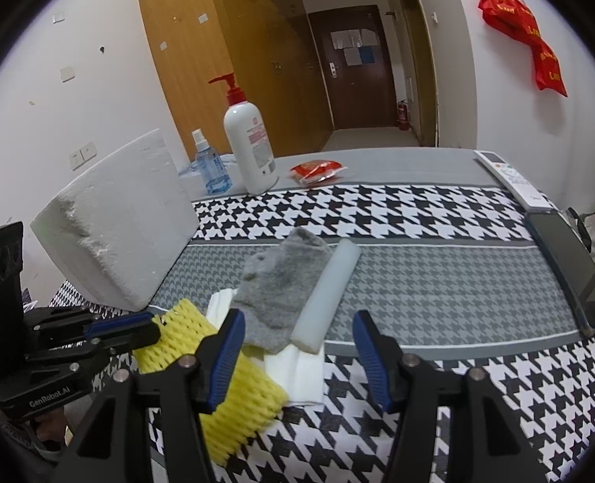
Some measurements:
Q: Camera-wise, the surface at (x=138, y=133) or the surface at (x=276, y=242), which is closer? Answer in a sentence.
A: The nearer to the camera, of the surface at (x=138, y=133) and the surface at (x=276, y=242), is the surface at (x=276, y=242).
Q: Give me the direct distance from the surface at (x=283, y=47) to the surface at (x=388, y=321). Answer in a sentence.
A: Measured point to point, the surface at (x=283, y=47) and the surface at (x=388, y=321) are 96.3 inches apart.
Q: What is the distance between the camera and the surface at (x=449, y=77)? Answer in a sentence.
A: The camera sees the surface at (x=449, y=77) at a depth of 40.1 inches.
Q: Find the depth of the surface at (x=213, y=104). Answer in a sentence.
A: Seen from the camera, the surface at (x=213, y=104) lies at a depth of 50.4 inches.
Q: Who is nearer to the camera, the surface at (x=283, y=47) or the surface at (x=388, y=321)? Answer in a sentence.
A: Of the surface at (x=388, y=321) and the surface at (x=283, y=47), the one nearer the lens is the surface at (x=388, y=321).
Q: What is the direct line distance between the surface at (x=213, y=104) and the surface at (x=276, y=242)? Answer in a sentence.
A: The distance of the surface at (x=213, y=104) from the surface at (x=276, y=242) is about 56.4 inches.
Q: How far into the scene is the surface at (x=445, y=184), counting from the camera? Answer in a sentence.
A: The estimated depth of the surface at (x=445, y=184) from the camera is 11.0 inches.
